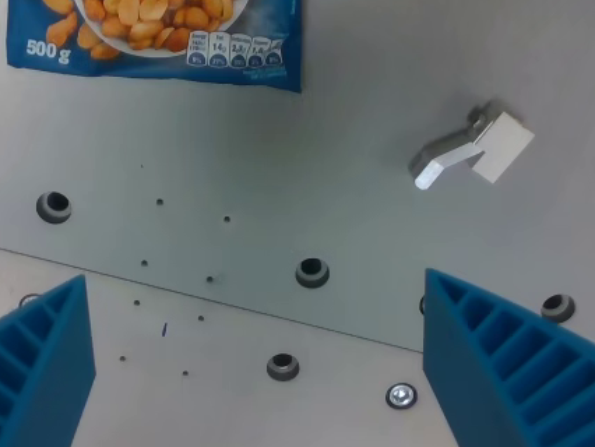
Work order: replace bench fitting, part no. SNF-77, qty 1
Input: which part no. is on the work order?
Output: The part number is SNF-77.
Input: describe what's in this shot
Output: A gripper with blue ribbed fingers is over a grey surface with holes and round fittings, with a blue snack bag at the top left and a small metal and white bracket-like part at the right.
Input: Any idea how far the grey metal bench at (425, 16) is from the spot at (356, 127)? Measure in metres. Round it. Digits only.
Output: 0.06
Input: How far into the scene is the spot at (312, 442), counting from the camera? Measure in metres. Round it. Digits only.
Output: 0.51
Input: What's the camera depth reading for the spot at (442, 88)? Measure in metres. Round it. Digits only.
Output: 0.42
Input: What depth does the camera see the grey metal bench at (425, 16) at? Measure in metres. Round it. Digits only.
Output: 0.41
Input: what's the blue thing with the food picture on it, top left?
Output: It's a 500 g bag of what looks like nuts.
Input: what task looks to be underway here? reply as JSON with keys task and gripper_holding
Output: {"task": "unclear, possibly approaching items on a work surface", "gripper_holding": null}
